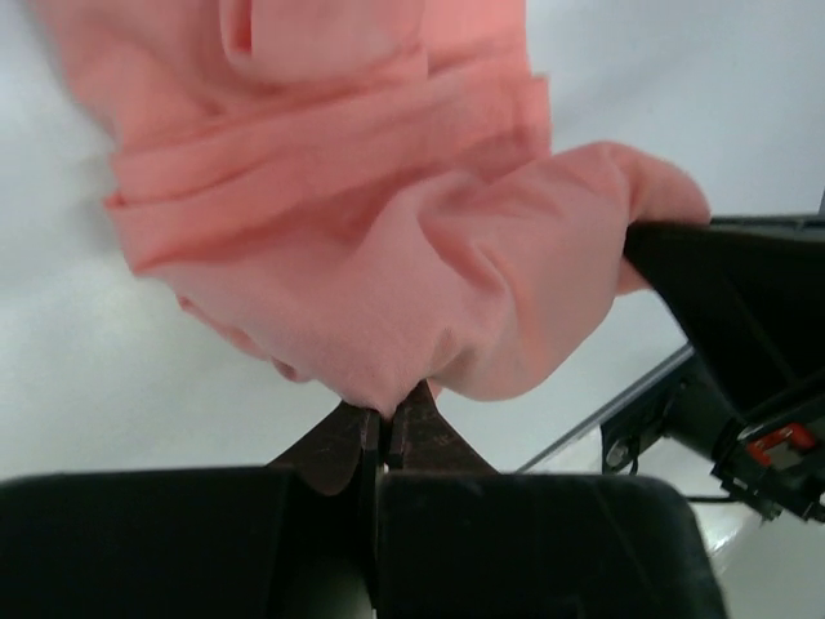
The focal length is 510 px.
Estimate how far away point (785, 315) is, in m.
0.158
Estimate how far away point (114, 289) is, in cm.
19.8
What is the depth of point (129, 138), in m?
0.173
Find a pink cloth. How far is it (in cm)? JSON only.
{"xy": [344, 192], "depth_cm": 21.7}
